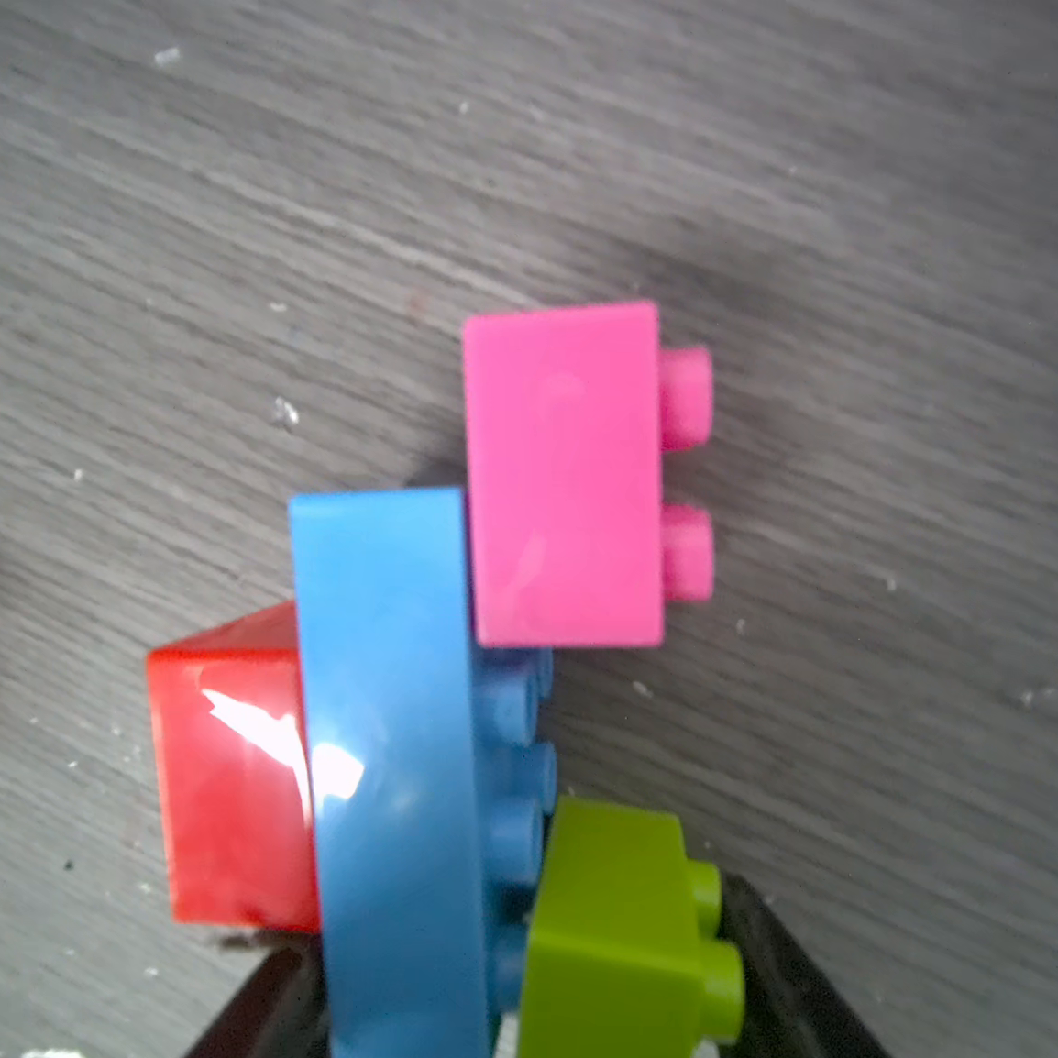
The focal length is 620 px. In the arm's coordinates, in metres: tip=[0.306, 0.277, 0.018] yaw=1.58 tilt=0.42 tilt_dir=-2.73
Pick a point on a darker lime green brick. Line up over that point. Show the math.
Darker lime green brick: at (615, 953)
Spot straight below the gripper: (561, 905)
Error right in the image ≈ 0.010 m
Error up in the image ≈ 0.016 m, after correcting for the viewing angle (in raw pixels, the point is below the landing spot)
Image right, in the arm's axes = (cos(yaw), sin(yaw)) = (cos(1.58), sin(1.58)) = (-0.009, 1.000)
Image up, in the arm's axes = (-sin(yaw), cos(yaw)) = (-1.000, -0.009)
Move = error right · image right + error up · image up = 0.010 · (-0.009, 1.000) + 0.016 · (-1.000, -0.009) = (-0.016, 0.010) m
New position = tip + move = (0.306, 0.277) + (-0.016, 0.010) = (0.290, 0.287) m
Length of the move = √((-0.016)² + 0.010²) = 0.019 m
Already lined up (within 0.02 m)? 0.019 < 0.02, so yes
